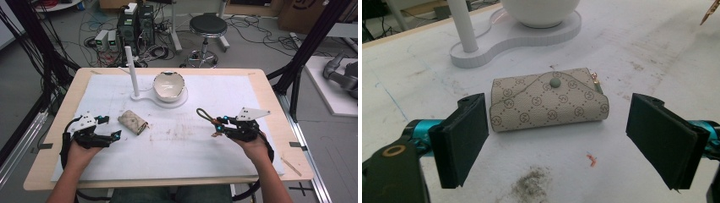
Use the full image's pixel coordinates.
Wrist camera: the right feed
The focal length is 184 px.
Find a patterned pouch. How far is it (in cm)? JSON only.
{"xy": [547, 99], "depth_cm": 16.3}
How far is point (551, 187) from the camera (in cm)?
13.4
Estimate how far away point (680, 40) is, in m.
0.309
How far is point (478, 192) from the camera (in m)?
0.131
